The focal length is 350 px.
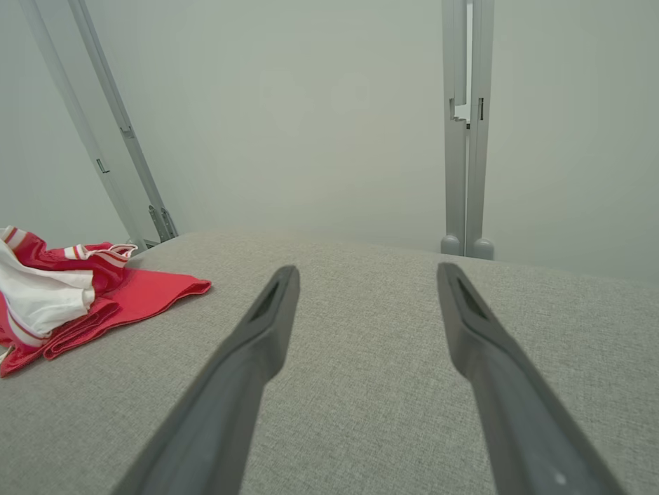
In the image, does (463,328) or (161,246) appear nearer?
(463,328)

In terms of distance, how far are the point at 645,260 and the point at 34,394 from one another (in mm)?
819

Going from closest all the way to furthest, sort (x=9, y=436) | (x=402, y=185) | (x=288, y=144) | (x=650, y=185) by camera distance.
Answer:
(x=9, y=436)
(x=650, y=185)
(x=402, y=185)
(x=288, y=144)

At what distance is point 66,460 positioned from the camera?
25.3 cm

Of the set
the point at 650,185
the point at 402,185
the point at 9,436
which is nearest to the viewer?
the point at 9,436

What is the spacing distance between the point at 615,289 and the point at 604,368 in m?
0.129

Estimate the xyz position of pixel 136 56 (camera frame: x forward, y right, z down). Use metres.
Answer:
(0.961, -0.523, -0.519)

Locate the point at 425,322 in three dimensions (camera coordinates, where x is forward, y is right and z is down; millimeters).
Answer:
(298, 85, 66)

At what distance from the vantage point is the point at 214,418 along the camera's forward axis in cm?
6.5

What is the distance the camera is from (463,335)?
3.30 inches

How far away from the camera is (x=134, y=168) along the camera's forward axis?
3.896 ft

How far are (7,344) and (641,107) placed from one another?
0.849 meters

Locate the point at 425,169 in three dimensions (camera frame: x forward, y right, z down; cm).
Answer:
(66.9, 19.0, -15.4)

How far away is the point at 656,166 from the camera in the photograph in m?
0.461

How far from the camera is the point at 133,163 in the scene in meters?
1.183

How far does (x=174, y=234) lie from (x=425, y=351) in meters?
1.194

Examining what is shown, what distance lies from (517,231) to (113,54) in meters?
1.160

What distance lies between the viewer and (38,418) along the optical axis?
0.295 meters

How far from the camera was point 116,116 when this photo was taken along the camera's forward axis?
1103 millimetres

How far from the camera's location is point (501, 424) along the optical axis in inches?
2.51

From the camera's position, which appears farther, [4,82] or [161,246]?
[4,82]

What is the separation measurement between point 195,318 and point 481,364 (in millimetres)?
341

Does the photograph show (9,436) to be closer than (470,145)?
Yes
